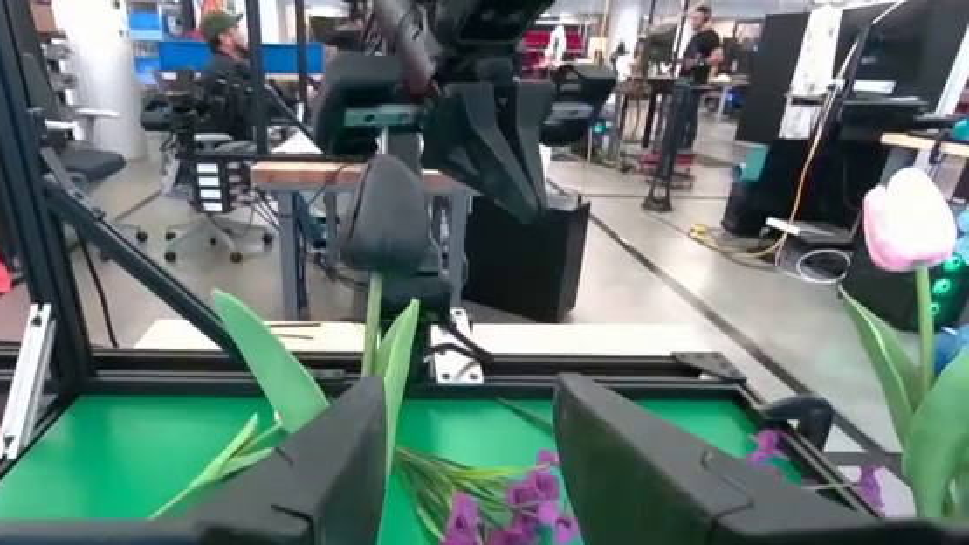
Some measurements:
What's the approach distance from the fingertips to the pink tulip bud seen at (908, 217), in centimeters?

16.3 cm

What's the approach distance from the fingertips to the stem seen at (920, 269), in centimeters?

15.8 cm

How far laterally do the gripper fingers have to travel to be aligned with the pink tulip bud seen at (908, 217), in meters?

right 0.221 m

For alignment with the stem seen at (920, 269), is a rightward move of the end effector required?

yes

